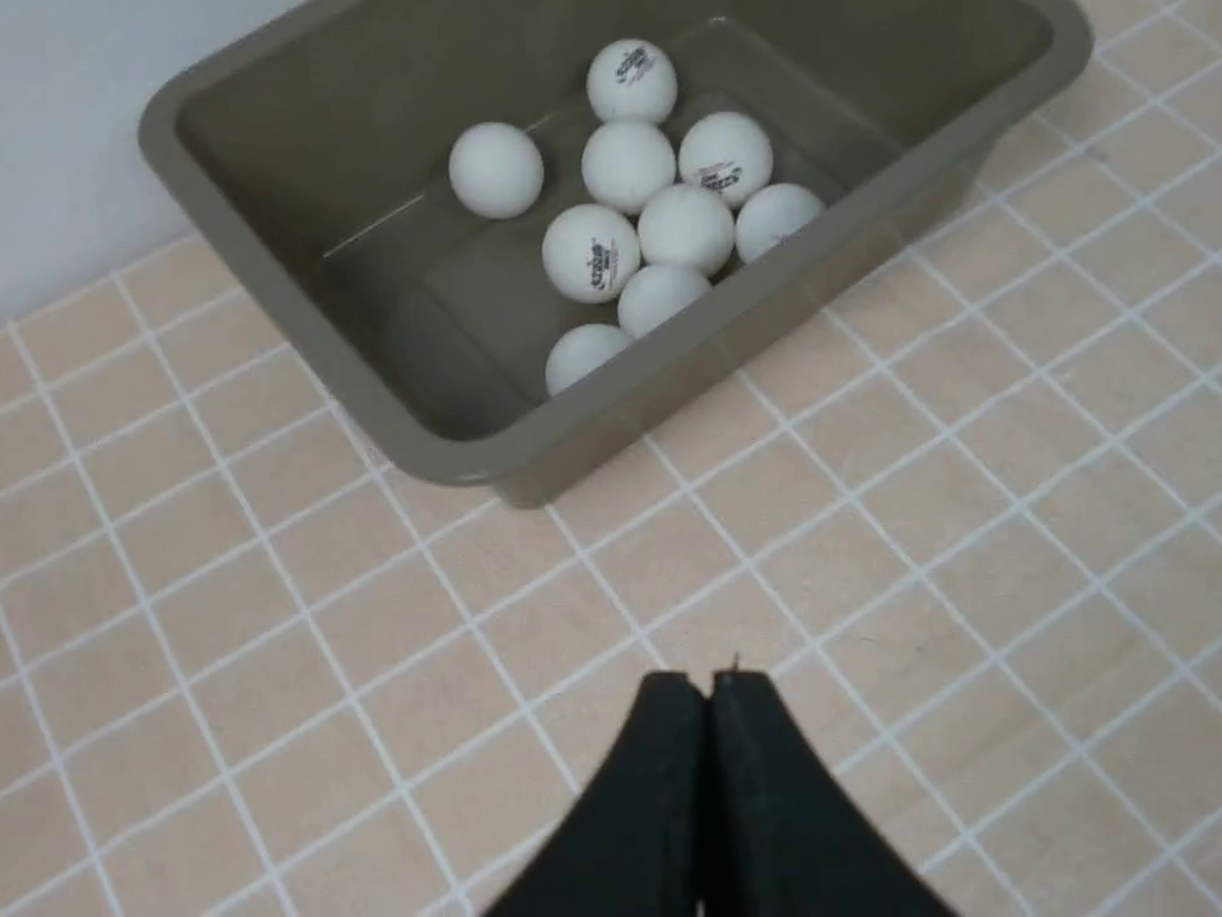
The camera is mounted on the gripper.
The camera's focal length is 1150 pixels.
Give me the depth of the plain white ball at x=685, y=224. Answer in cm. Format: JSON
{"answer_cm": 46.1}

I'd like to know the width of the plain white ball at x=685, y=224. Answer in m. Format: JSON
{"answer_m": 0.039}

